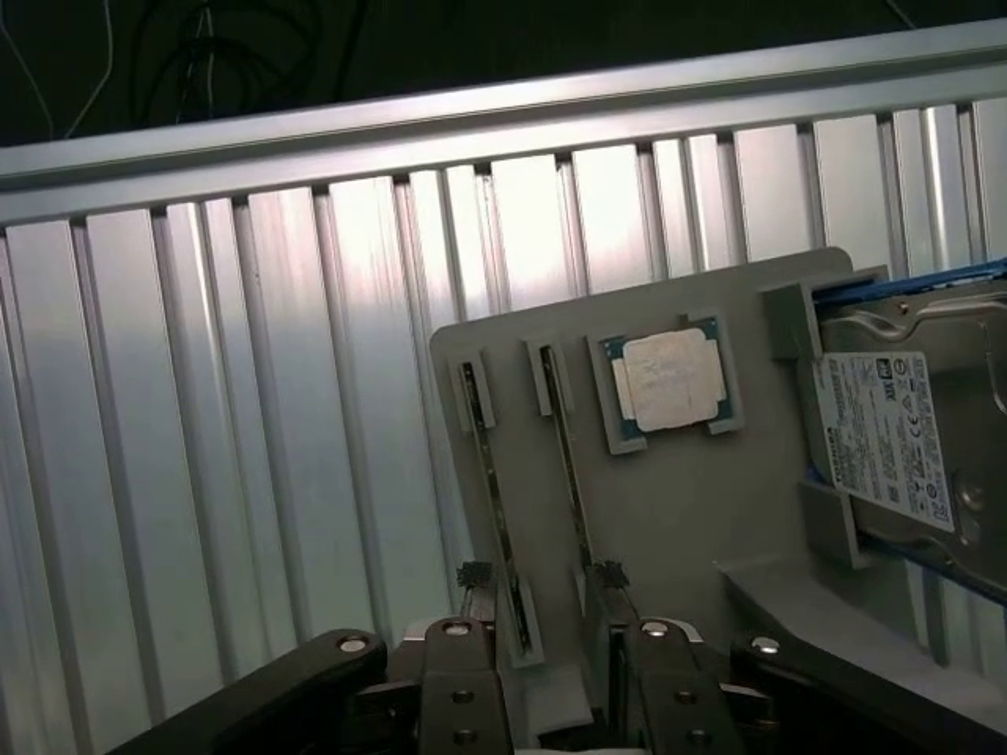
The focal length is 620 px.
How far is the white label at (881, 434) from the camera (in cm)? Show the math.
True size ≈ 6.1 cm
Opposite edges: (867, 353), (894, 509)
Size in pixels = √((894 - 867)² + (509 - 353)²) = 158 px
Depth = focal length · true size / size in pixels = 620 · 6.1 / 158 = 23.9 cm
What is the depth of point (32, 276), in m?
0.300
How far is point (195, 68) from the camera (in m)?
1.077
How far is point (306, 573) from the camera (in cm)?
30.8
